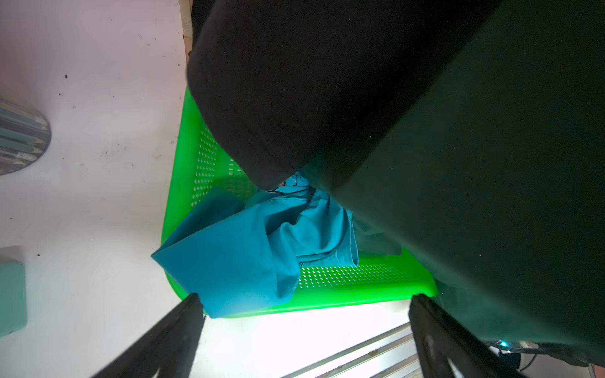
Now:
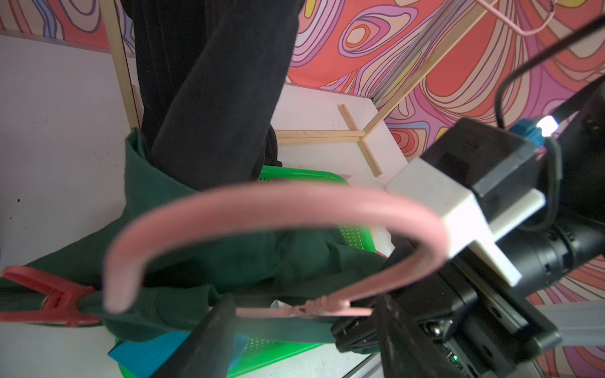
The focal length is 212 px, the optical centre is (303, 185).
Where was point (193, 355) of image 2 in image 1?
on the gripper
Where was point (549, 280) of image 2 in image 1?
moved
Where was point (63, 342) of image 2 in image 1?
[114, 231]
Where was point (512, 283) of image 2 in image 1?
out of view
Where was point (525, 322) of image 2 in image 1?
moved
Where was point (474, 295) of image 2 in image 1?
out of view
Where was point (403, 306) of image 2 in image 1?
moved
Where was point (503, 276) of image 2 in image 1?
out of view
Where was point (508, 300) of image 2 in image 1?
moved
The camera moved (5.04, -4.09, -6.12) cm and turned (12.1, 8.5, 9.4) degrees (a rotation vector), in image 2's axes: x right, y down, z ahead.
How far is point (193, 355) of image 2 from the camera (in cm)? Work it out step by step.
Match in image 1: it moves with the camera, so can't triangulate
Depth by eye ~ 6.2 cm
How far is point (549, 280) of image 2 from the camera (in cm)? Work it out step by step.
Match in image 1: it moved, so can't triangulate
Depth by eye ~ 13.5 cm
